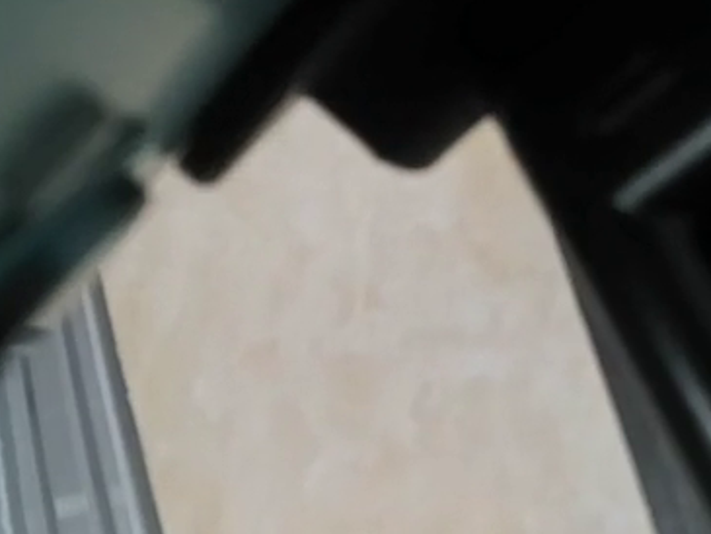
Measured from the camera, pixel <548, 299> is 0.14 meters away.
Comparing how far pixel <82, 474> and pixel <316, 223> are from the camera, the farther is pixel <82, 474>.
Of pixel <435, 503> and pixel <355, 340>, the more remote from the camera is pixel <355, 340>.
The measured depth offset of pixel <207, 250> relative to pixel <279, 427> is 0.04 meters.
